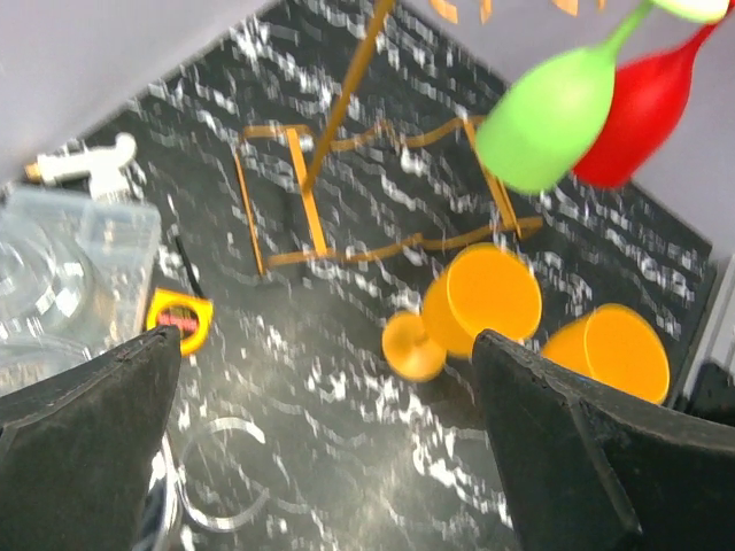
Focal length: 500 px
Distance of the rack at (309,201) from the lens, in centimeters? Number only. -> 56.5
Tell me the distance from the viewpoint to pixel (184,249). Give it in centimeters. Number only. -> 50.5
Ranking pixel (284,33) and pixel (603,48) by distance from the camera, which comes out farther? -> pixel (284,33)
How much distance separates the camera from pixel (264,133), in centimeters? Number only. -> 58.8
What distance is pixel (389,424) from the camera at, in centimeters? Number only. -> 50.7
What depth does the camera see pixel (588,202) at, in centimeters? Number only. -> 71.4
